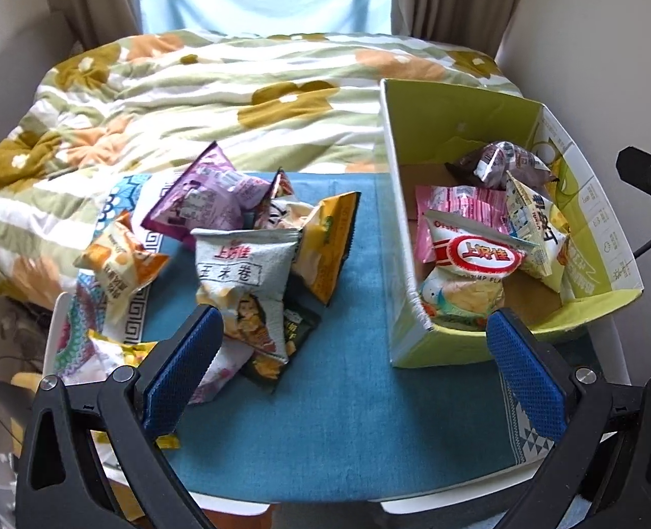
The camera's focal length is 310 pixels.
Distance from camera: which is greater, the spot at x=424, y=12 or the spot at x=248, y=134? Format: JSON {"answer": "spot at x=424, y=12"}
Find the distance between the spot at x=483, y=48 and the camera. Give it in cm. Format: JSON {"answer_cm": 107.4}
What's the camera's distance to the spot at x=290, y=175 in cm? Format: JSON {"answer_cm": 45.3}
